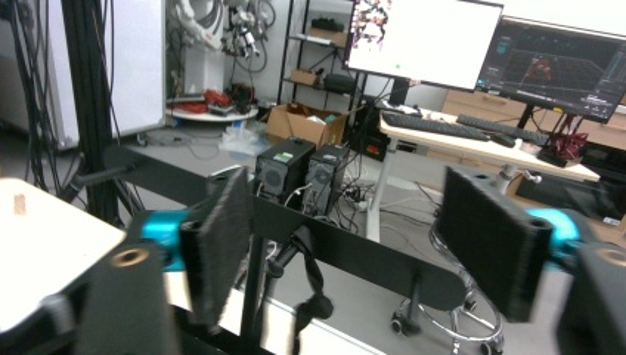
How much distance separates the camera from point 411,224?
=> 1.91 m
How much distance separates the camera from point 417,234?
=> 1.81 m
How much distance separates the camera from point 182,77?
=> 2.80 m
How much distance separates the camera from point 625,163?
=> 1.93 m
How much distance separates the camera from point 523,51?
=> 1.36 m
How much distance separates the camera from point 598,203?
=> 2.04 m
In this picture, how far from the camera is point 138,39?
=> 1.92 m
